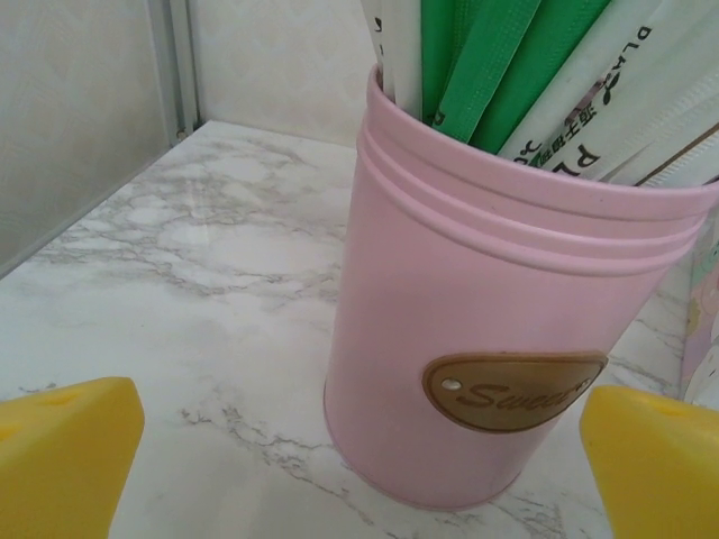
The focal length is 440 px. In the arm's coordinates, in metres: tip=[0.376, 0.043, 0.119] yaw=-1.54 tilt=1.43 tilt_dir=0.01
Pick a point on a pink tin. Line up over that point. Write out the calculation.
Pink tin: pixel (472, 337)
Spot straight below the gripper: below the picture
Gap right in the picture: about 0.030 m
Gap up in the picture: about 0.027 m
Picture right, in the arm's axes = (cos(yaw), sin(yaw)) = (cos(-1.54), sin(-1.54)) = (0.031, -1.000)
Picture up, in the arm's axes = (-sin(yaw), cos(yaw)) = (1.000, 0.031)
Move = gap right * picture right + gap up * picture up = 0.030 * (0.031, -1.000) + 0.027 * (1.000, 0.031) = (0.028, -0.029) m
New position = tip + move = (0.376, 0.043) + (0.028, -0.029) = (0.404, 0.014) m
Length of the move = sqrt(0.028^2 + (-0.029)^2) = 0.040 m
Lined up already (within 0.02 m)? 0.040 >= 0.02, so no
